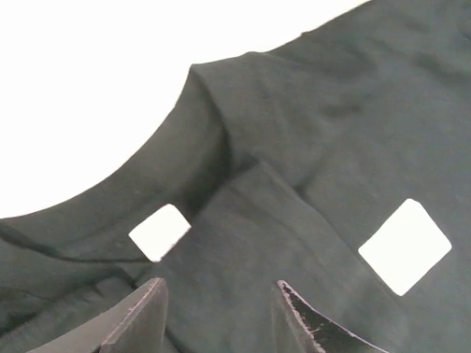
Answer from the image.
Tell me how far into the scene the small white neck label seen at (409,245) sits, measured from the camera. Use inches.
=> 9.6 in
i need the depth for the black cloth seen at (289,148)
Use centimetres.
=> 20.6 cm
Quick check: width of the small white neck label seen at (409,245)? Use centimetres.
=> 5.1 cm
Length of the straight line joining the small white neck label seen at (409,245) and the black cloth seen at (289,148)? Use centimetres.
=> 11.0 cm
